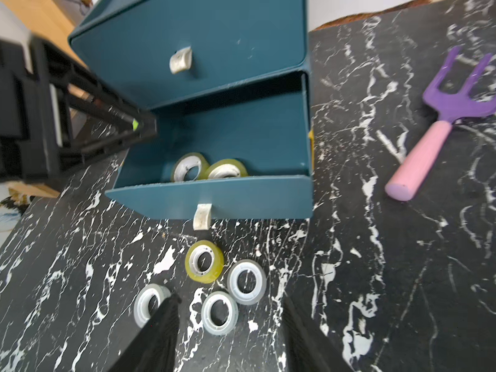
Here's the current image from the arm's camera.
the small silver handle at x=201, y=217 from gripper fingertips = 4 inches
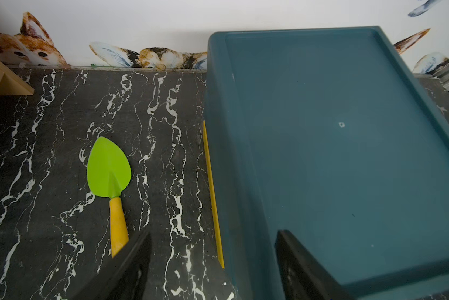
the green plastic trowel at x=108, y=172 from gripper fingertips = 12 inches
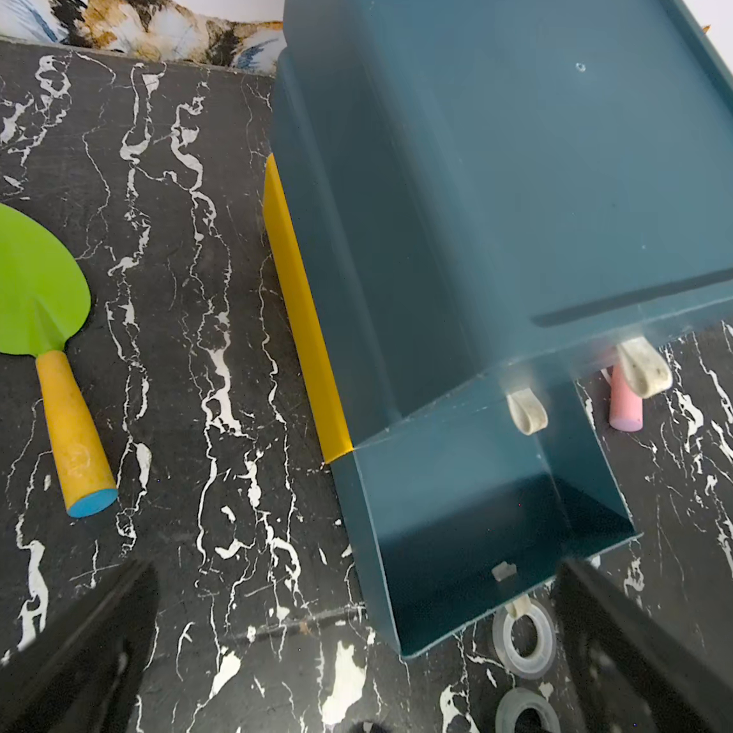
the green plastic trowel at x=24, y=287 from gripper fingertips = 12 inches
